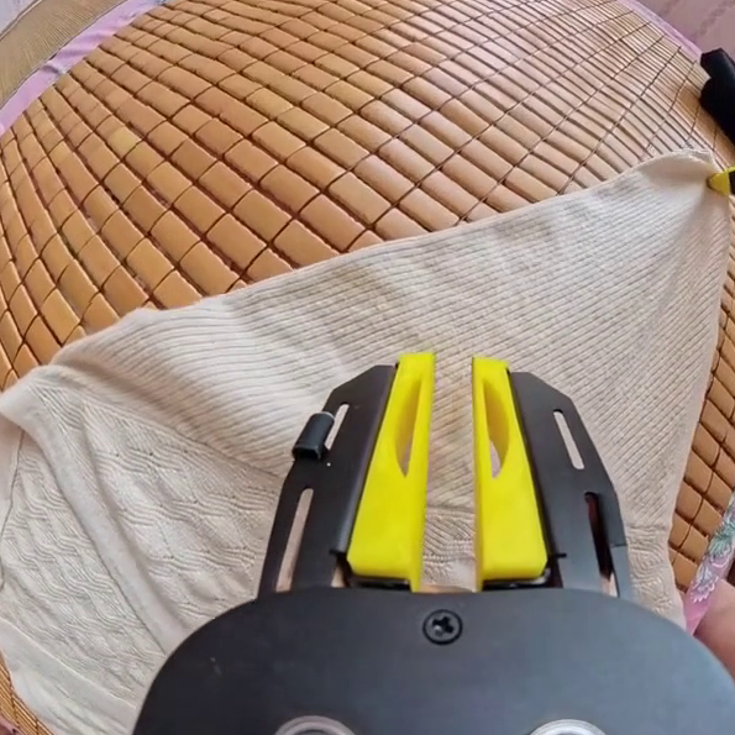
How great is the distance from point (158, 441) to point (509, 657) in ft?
0.651

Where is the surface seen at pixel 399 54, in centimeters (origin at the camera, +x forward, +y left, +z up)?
(26.8, -1.1, 31.5)

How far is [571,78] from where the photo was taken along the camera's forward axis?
0.896ft

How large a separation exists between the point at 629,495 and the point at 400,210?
25.3 cm

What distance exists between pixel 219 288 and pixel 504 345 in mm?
179

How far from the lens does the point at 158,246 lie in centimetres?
21.8

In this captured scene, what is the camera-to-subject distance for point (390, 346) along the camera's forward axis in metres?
0.196

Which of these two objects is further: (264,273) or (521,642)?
(264,273)

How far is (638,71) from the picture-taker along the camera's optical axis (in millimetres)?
286

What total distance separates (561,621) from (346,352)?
16.5 cm

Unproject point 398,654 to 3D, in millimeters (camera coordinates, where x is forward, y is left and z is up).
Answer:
(45, -2, -45)

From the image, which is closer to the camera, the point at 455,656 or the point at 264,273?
the point at 455,656

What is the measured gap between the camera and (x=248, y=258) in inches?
8.51

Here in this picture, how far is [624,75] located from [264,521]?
62.8 centimetres

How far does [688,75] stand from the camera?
0.295 meters

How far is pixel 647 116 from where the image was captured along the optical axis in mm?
266

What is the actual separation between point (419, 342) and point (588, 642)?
16.8cm

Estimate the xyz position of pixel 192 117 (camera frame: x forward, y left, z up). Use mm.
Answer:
(243, 168, 208)

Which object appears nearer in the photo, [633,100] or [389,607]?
[389,607]

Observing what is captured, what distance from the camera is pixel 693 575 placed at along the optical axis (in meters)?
0.174

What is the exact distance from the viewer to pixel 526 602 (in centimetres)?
4.7
